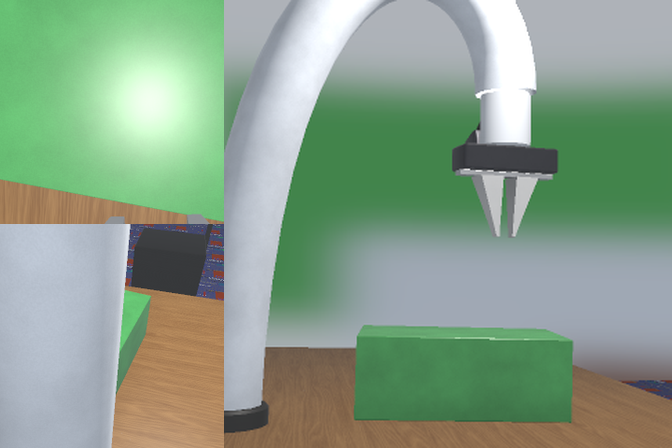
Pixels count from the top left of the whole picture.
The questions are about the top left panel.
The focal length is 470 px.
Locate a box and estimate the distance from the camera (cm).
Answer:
(48, 35), 23.0 cm

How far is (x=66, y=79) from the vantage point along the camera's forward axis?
237 millimetres

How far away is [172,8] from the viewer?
0.726ft

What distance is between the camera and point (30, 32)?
9.06 inches

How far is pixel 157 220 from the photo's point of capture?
0.366 meters

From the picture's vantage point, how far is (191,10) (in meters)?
0.221

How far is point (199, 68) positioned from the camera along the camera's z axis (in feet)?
0.756
